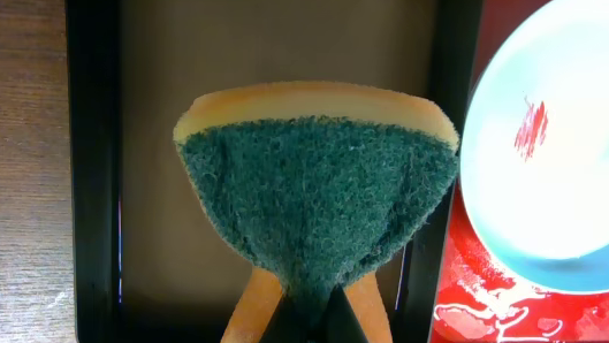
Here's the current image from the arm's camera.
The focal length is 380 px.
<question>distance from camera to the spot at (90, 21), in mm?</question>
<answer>178 millimeters</answer>
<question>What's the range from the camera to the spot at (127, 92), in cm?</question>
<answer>20.7 centimeters</answer>
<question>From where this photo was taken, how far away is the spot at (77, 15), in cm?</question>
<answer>16.8 centimeters</answer>
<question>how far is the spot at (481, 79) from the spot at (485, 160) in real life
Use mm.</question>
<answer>51 millimeters</answer>
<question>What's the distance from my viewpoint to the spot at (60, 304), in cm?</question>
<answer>23.1 centimeters</answer>
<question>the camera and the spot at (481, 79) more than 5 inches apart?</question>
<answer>yep</answer>
